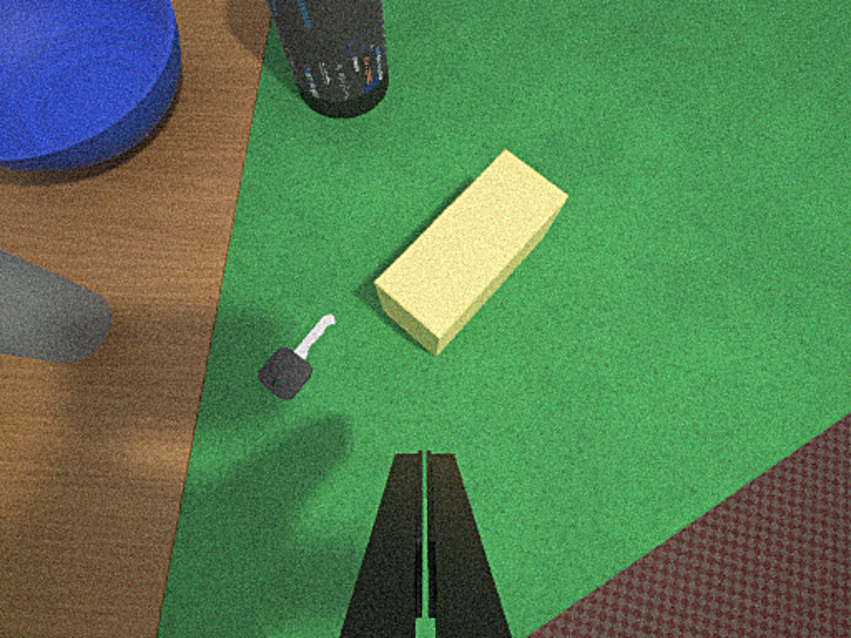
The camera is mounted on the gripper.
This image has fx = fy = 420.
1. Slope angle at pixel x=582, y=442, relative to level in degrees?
0 deg
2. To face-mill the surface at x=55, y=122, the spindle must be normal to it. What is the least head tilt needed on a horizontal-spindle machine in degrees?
89 deg
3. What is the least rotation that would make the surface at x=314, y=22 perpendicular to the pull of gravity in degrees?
90 deg
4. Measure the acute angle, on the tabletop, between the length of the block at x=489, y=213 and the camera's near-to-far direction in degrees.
40 deg
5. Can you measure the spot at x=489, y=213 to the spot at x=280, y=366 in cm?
13 cm
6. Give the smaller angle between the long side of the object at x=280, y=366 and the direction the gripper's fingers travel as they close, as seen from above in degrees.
53 deg
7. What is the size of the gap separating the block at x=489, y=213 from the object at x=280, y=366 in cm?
3 cm
